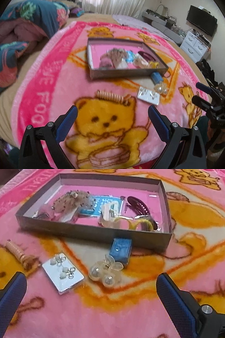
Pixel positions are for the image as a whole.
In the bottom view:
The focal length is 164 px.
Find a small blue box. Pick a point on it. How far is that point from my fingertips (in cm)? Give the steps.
Where the fingertips would meet: at (92, 274), depth ≈ 12.9 cm
Small blue box: at (121, 249), depth ≈ 24.5 cm
Ahead = object depth - fingertip depth = 24.5 - 12.9 = 11.6 cm
Right of the fingertips ≈ 4.5 cm
Down from the fingertips ≈ -0.5 cm
Total distance = √(ahead² + right² + down²) = √(11.6² + 4.5² + (-0.5)²) = 12.5 cm
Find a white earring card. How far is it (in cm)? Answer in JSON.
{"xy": [63, 273], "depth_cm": 22.2}
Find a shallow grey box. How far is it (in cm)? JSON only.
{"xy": [93, 235], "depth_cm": 28.2}
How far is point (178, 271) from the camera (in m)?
0.23
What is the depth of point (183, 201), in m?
0.38
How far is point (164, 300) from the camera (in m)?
0.10
